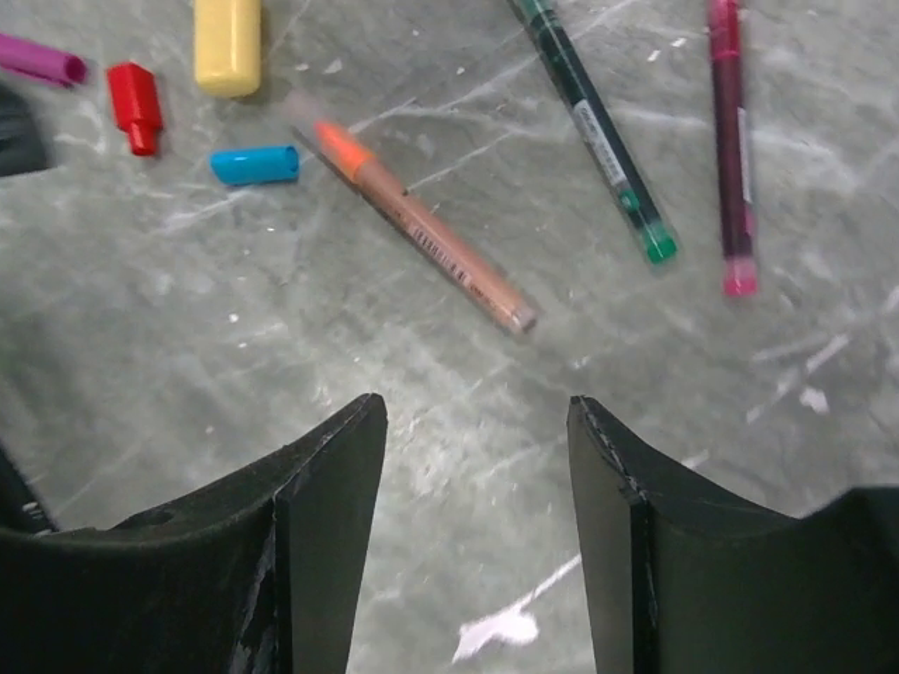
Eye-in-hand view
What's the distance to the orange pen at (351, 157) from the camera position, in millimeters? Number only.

215

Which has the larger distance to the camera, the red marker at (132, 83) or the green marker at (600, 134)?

red marker

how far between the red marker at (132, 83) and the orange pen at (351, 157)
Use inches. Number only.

4

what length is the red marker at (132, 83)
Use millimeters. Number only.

36

